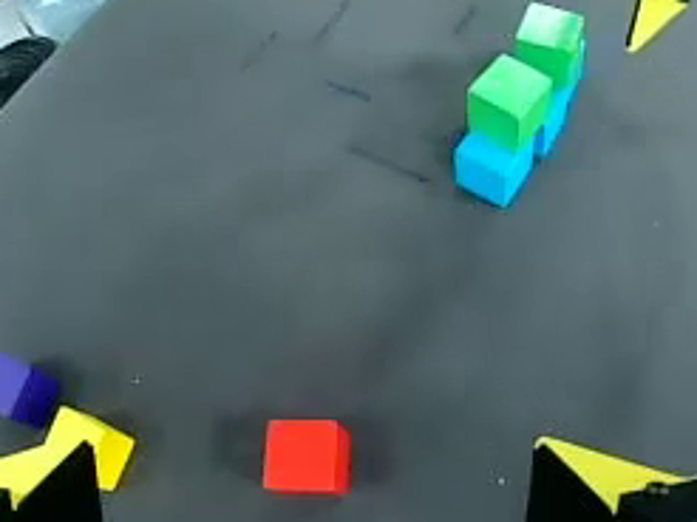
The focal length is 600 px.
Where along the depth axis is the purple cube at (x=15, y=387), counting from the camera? 27.7 cm
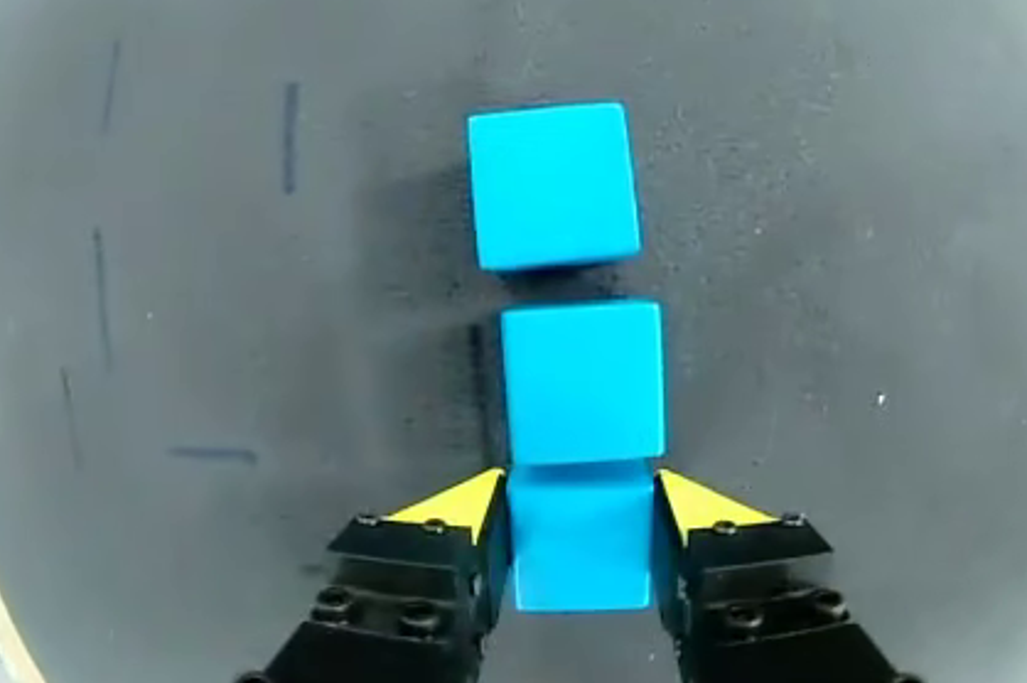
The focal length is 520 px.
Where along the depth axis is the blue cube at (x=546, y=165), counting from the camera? 9.4 cm
